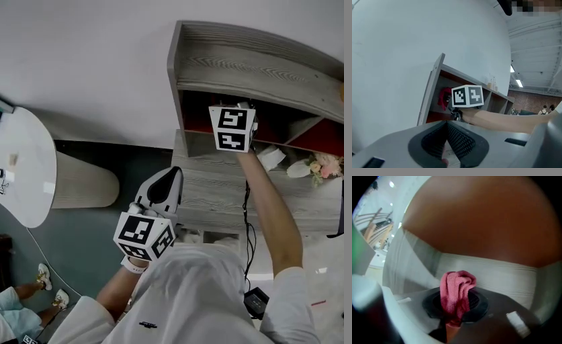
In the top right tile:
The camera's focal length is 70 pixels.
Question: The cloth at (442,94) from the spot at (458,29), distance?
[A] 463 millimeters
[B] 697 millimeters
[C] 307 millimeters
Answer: A

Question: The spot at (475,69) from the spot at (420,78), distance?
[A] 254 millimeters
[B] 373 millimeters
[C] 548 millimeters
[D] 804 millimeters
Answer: B

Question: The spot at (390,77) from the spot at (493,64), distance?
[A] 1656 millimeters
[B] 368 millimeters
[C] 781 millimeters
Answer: C

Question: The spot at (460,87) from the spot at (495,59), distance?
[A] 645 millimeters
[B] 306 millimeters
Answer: A

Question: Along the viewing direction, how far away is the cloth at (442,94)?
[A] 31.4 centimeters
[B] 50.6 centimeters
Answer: A

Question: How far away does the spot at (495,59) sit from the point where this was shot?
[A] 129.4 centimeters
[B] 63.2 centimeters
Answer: B

